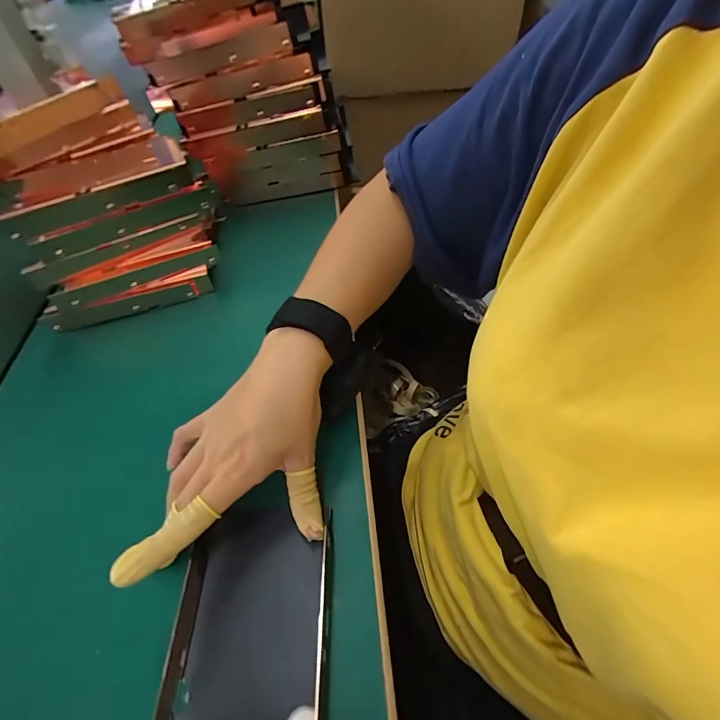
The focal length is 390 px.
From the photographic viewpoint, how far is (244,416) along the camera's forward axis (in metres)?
0.244

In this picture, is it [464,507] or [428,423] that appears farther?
[428,423]

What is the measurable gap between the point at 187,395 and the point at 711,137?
45.4cm

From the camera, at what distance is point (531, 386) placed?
177 mm

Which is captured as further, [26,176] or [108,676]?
[26,176]

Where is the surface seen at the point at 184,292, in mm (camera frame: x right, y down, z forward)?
(-187, -72, 420)

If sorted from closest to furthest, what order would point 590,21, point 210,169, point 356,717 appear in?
point 590,21, point 356,717, point 210,169

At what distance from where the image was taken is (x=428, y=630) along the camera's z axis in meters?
0.434

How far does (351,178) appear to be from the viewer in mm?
530

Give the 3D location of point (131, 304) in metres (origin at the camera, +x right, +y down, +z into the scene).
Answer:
(-0.241, -0.058, 0.415)

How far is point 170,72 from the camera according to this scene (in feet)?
1.378

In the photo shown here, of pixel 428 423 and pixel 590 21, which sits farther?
pixel 428 423

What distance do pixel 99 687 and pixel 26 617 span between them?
0.086 m

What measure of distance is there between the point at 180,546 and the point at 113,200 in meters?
0.314

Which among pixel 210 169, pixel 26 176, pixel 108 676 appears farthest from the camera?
pixel 210 169

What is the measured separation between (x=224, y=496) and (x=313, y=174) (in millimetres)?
424

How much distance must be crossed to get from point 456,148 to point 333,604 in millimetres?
299

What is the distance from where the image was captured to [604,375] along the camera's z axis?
0.161 meters

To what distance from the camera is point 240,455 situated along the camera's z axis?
0.776ft

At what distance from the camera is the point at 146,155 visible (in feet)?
1.398

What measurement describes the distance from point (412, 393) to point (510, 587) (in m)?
0.616

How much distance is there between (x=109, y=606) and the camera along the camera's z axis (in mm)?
371

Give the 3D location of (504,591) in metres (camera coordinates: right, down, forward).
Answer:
(0.099, 0.158, 0.270)
